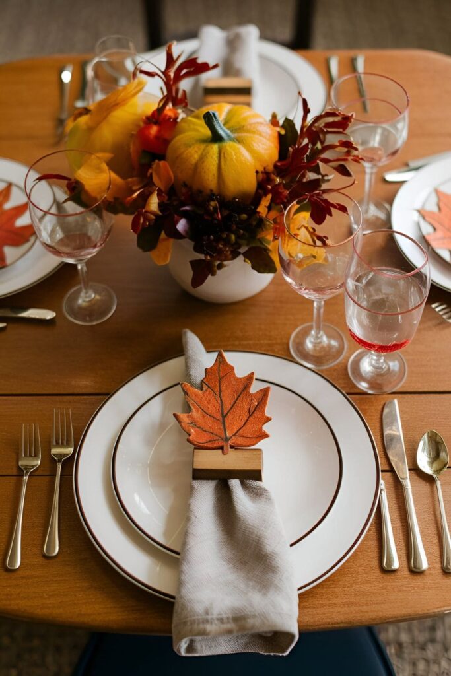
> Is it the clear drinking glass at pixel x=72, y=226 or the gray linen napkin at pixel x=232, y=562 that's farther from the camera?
The clear drinking glass is farther.
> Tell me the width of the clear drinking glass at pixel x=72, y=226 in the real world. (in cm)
Close to 8.6 cm.
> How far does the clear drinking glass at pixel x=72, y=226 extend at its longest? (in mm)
Roughly 196 mm at its longest.
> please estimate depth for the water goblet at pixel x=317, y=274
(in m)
Estimated at 1.069 m.
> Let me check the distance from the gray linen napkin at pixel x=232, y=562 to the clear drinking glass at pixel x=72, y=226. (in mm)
That's roughly 450 mm.
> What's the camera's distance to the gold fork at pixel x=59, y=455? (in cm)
Depth: 104.2 cm.
